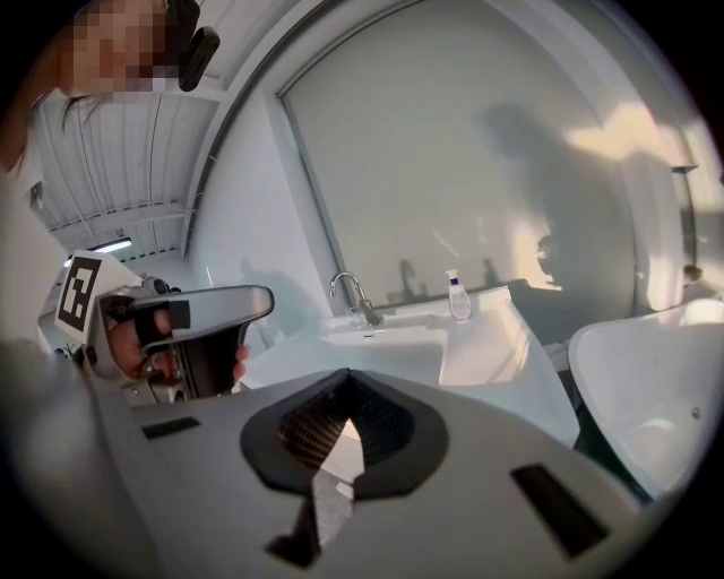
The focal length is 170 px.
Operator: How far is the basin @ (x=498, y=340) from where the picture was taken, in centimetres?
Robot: 31.8 cm
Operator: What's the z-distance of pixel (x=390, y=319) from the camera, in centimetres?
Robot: 65.6 cm
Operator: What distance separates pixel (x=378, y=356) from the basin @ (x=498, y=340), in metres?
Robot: 0.348 m
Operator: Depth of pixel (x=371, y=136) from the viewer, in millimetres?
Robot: 632 mm
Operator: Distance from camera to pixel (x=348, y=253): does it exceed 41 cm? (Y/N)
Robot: Y
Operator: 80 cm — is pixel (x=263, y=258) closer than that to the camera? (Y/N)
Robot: N
